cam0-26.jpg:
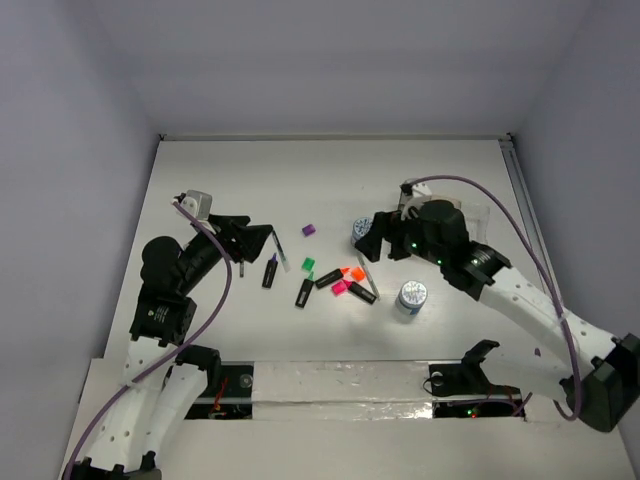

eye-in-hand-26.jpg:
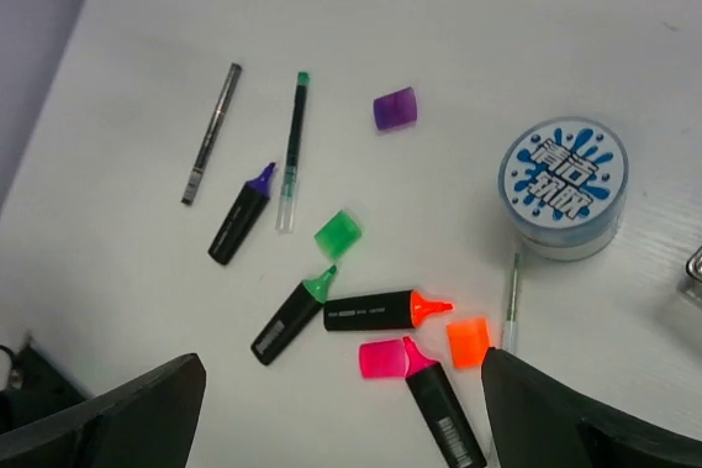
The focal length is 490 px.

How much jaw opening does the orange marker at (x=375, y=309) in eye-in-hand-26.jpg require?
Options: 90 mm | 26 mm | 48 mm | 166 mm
26 mm
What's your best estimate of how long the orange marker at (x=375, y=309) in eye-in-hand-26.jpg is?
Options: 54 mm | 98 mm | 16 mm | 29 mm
98 mm
